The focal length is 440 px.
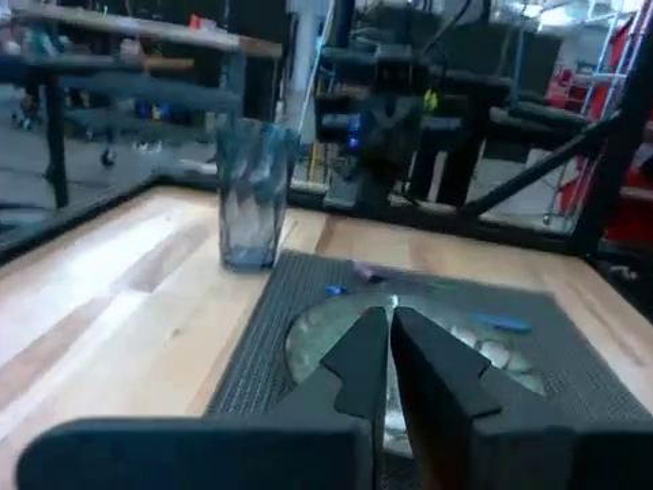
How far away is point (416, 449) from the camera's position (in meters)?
0.083

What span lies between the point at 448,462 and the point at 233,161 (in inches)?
17.93

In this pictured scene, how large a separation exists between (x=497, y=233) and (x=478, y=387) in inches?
30.21

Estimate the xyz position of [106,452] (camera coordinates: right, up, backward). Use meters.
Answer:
(-0.018, -0.017, -0.036)

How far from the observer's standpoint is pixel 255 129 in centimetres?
48.1

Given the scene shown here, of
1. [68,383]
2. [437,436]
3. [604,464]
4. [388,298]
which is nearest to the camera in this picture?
[604,464]

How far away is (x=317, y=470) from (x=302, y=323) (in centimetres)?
36.8

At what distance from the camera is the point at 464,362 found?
73 mm

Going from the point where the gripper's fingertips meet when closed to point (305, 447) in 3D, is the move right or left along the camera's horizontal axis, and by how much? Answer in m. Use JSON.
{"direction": "left", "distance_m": 0.018}

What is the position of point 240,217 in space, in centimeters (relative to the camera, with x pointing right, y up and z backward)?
(-9.7, 3.1, -50.5)

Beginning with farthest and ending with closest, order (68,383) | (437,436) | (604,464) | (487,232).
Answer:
(487,232)
(68,383)
(437,436)
(604,464)

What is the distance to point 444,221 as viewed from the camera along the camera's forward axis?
793mm

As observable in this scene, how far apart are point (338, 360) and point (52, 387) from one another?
12.14 inches

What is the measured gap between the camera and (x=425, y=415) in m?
0.077

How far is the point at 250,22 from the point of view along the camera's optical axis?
261.8 cm

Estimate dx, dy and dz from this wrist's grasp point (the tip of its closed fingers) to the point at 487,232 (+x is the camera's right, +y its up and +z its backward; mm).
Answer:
(275, 44, -669)

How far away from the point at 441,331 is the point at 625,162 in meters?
0.855

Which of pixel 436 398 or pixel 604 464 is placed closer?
pixel 604 464

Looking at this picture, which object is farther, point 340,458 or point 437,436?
point 437,436

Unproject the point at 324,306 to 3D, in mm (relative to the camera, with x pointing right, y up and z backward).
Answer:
(-1, -61, -433)

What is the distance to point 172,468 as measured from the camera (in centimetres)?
3.6

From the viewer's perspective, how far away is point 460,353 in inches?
3.04

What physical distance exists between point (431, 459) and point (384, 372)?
0.018 metres

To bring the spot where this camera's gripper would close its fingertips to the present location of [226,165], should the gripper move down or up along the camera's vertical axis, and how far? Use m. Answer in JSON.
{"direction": "up", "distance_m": 0.108}

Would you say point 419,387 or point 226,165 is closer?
point 419,387

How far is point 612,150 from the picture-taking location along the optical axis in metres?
0.752

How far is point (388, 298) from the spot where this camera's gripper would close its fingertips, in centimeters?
36.2
